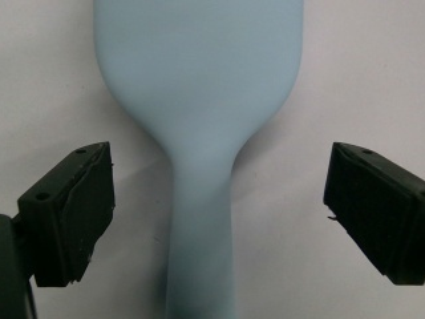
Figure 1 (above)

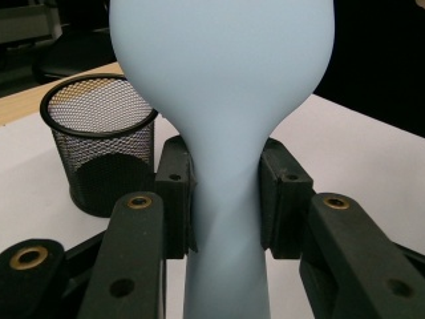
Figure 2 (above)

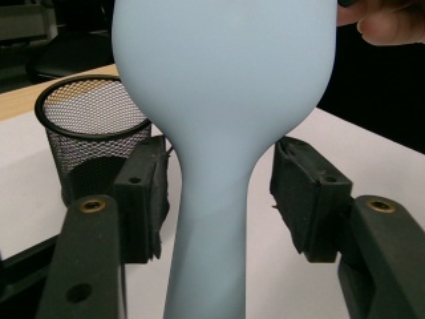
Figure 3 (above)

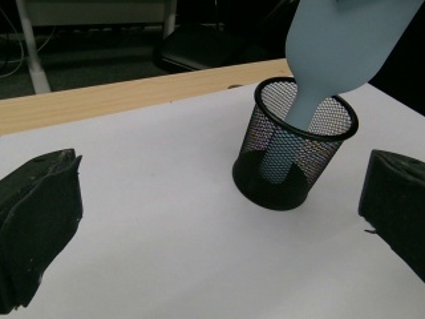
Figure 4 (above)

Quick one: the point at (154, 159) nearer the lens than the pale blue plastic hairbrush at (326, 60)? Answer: no
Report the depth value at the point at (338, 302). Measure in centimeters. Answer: 23.2
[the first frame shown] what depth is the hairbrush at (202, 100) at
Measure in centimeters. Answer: 9.5
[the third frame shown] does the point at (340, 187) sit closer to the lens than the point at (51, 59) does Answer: yes
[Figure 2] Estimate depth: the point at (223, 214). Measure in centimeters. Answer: 9.6
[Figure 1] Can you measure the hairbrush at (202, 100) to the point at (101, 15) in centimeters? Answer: 4.1
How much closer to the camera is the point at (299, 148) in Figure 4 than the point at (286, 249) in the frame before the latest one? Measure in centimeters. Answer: 3.7
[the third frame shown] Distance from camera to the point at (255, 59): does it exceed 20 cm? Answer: no
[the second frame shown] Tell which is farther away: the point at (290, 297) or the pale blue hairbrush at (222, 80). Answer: point at (290, 297)
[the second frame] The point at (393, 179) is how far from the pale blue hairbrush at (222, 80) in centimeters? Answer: 34.5
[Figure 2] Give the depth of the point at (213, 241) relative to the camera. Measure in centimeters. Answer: 9.6
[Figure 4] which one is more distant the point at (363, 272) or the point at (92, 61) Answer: point at (92, 61)
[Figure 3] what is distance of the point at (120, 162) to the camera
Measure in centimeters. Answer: 21.3
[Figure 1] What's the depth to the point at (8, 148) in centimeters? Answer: 11.3
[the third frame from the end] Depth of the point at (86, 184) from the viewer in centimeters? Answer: 22.8
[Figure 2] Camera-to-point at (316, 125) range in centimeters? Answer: 42.3
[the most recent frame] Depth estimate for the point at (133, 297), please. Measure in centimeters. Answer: 20.2
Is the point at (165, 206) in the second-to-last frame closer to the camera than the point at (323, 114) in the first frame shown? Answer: yes
